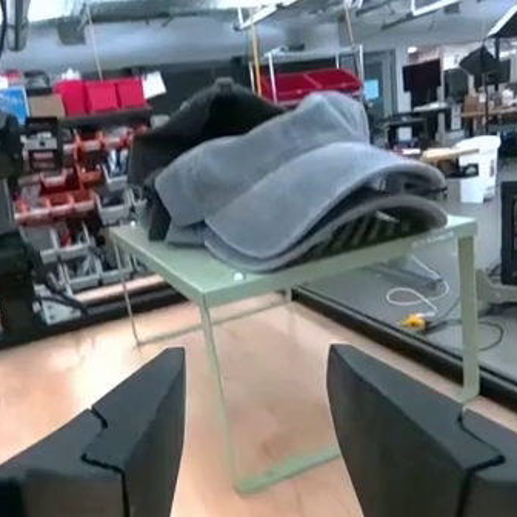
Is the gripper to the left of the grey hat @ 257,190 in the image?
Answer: yes
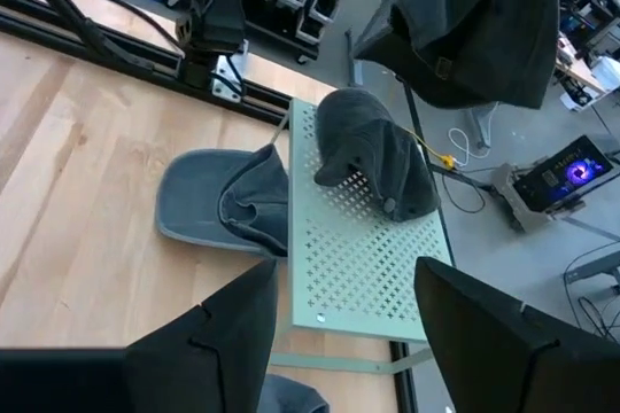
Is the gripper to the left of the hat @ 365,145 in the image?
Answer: yes
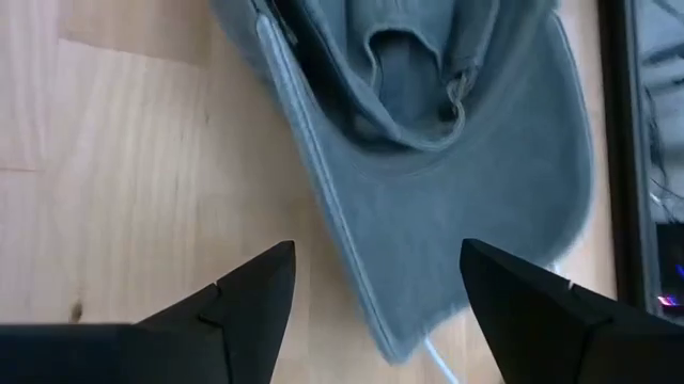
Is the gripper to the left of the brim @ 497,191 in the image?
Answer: yes
